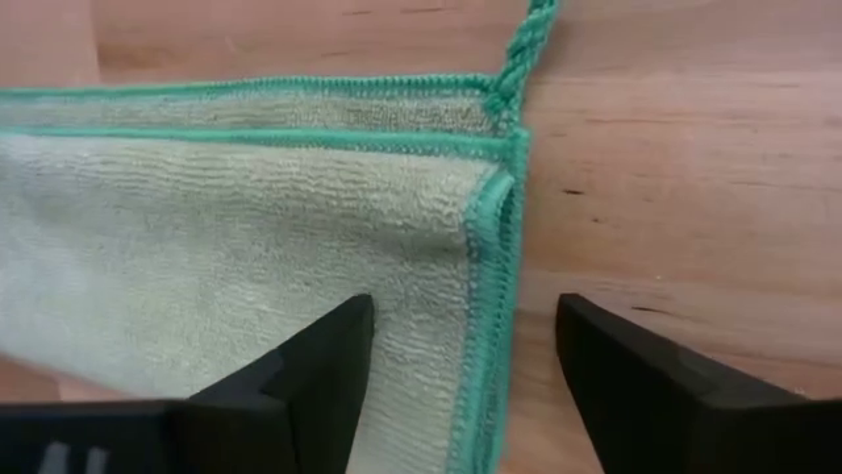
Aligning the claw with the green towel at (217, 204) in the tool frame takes 2.9 in to the left and 0.8 in up.
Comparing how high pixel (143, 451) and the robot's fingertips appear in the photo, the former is lower.
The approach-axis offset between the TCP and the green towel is 1.1 in.
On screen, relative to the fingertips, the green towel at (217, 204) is higher.
